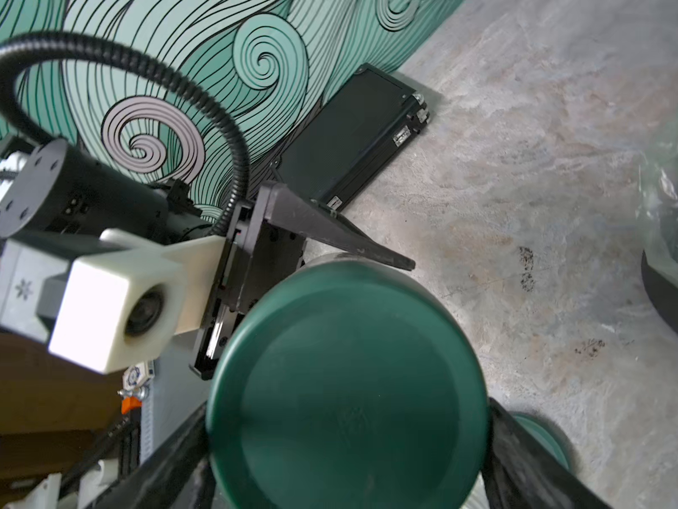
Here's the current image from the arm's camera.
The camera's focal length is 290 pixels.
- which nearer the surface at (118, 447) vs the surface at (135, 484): The surface at (135, 484).
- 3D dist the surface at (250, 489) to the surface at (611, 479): 35.5cm.
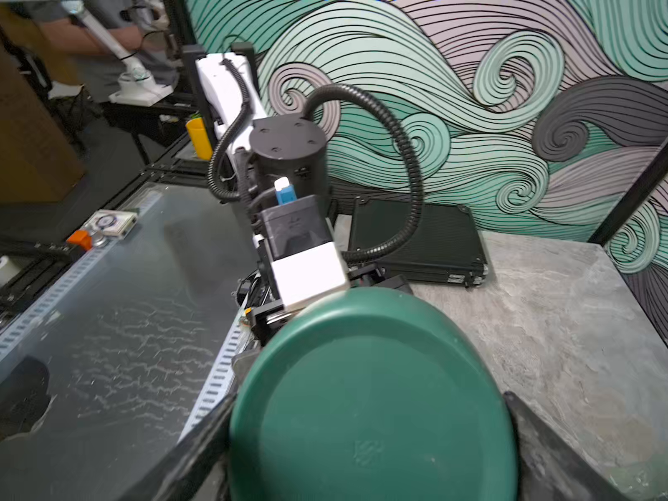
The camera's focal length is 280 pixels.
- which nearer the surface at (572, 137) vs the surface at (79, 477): The surface at (79, 477).
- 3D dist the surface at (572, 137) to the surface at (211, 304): 81.8cm.
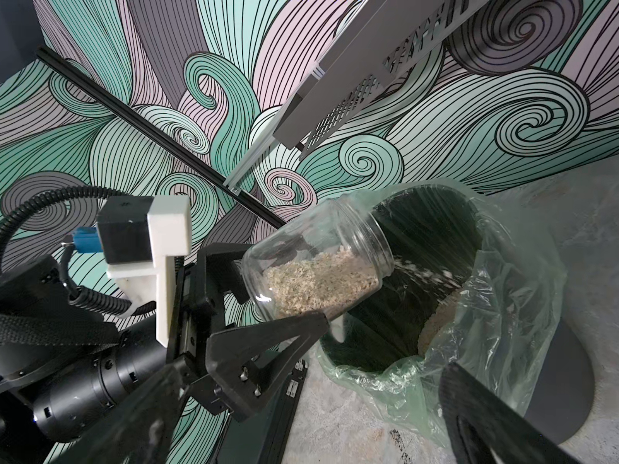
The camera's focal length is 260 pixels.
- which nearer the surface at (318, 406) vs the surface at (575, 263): The surface at (575, 263).
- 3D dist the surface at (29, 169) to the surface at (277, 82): 63.4cm.
